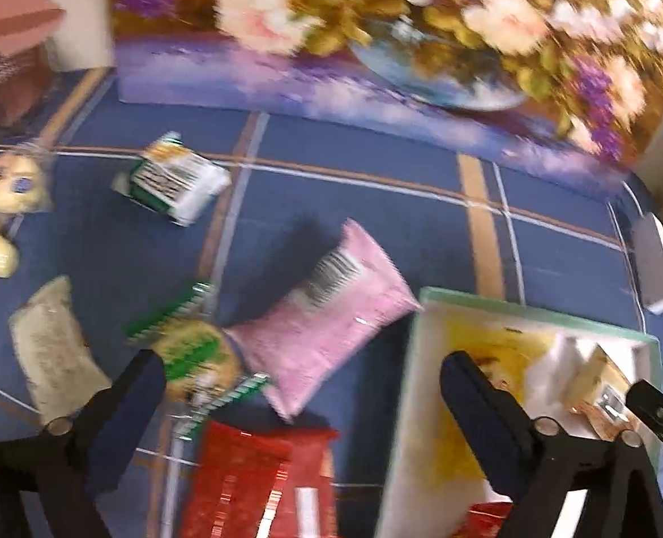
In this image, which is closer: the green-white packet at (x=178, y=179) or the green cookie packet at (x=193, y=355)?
green cookie packet
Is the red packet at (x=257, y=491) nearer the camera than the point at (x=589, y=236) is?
Yes.
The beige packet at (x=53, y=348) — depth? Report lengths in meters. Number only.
0.164
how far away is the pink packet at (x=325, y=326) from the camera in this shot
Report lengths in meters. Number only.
0.179
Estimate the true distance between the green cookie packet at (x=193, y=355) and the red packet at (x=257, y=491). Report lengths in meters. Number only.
0.083
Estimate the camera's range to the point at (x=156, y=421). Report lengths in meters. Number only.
0.176
